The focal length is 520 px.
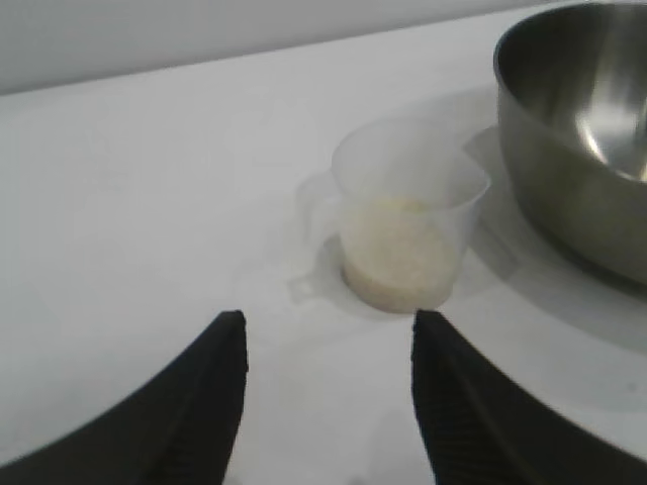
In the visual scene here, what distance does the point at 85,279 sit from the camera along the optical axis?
0.918 ft

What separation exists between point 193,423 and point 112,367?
182 millimetres

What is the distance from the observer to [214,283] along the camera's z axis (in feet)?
0.912

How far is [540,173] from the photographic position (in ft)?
0.851

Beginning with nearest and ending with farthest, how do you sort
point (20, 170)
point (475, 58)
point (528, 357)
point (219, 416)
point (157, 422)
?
point (157, 422)
point (219, 416)
point (528, 357)
point (20, 170)
point (475, 58)

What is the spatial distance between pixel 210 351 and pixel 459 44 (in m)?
0.478

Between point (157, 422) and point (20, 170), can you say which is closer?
point (157, 422)

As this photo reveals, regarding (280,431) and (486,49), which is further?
(486,49)

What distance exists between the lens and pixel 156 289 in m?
0.275

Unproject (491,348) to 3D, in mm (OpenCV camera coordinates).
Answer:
(77, 57, 249)

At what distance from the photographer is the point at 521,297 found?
0.272 metres

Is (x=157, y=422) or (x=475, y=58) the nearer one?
(x=157, y=422)

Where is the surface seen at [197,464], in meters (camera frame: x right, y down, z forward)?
(-0.021, 0.037, 0.083)

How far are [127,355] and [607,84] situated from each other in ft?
1.100

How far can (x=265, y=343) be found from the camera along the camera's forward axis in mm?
250

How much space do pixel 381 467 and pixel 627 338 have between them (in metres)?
0.138

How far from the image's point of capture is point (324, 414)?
22.4 centimetres

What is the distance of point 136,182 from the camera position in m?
0.342

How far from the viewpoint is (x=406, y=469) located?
0.678ft

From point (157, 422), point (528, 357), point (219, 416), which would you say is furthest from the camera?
point (528, 357)

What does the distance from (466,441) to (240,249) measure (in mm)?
226

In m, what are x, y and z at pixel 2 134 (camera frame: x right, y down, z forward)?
(-0.238, -0.069, 0.383)

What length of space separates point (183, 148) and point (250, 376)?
19.6 centimetres
